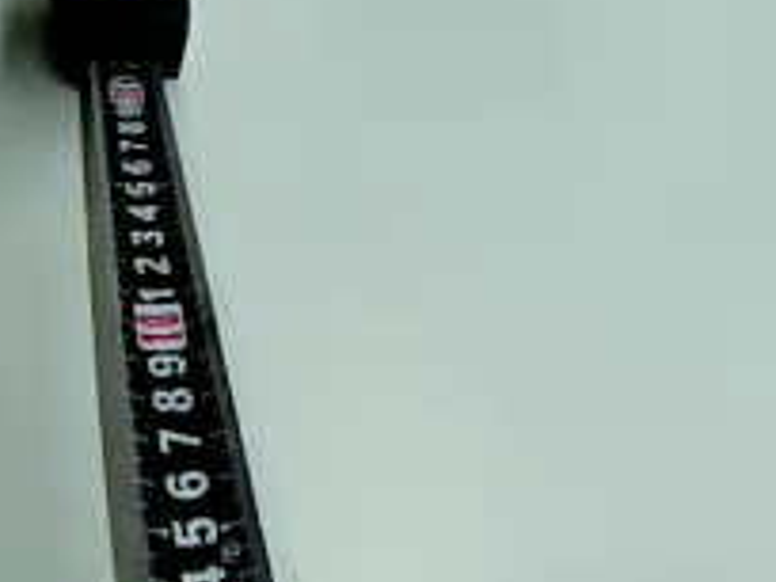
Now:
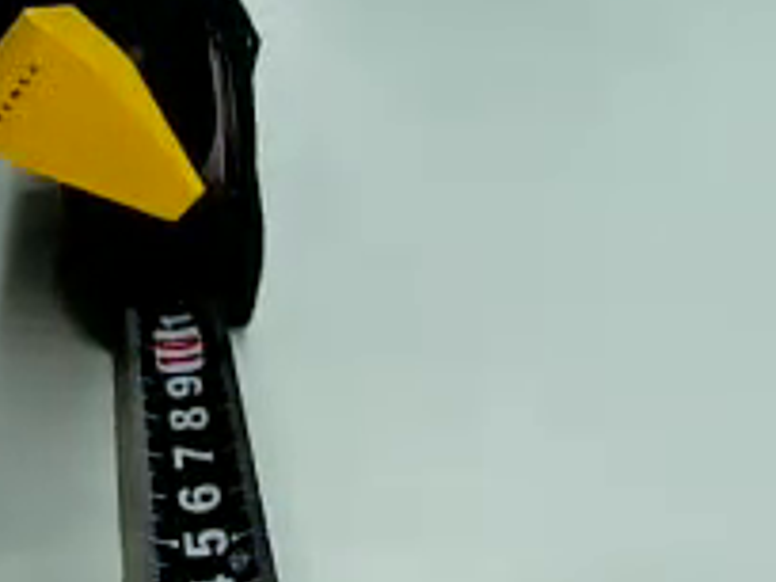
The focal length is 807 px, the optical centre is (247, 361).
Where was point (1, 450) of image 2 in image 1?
out of view
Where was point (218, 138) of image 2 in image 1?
out of view
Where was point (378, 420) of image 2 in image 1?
[272, 129]
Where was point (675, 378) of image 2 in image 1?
[507, 117]
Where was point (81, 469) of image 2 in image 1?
[54, 162]
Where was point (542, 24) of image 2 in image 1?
out of view
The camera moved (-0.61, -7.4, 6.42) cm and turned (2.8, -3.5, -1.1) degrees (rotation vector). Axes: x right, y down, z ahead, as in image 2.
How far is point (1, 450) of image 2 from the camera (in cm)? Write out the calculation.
Same point in image 1: out of view, so can't triangulate
Depth ≈ 17.9 cm
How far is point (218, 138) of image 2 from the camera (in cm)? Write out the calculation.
Same point in image 1: out of view, so can't triangulate
Depth ≈ 17.5 cm
